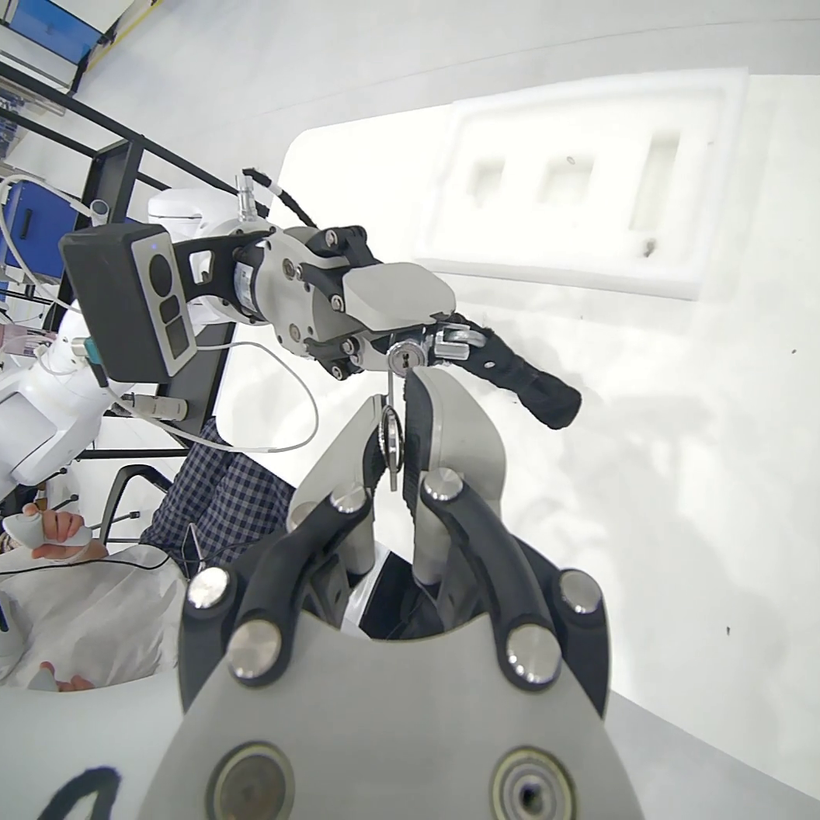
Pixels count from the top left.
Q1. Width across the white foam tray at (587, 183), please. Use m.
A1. 0.215 m

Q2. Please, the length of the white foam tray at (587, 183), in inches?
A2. 12.0 in

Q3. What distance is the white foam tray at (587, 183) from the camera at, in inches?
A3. 14.6 in

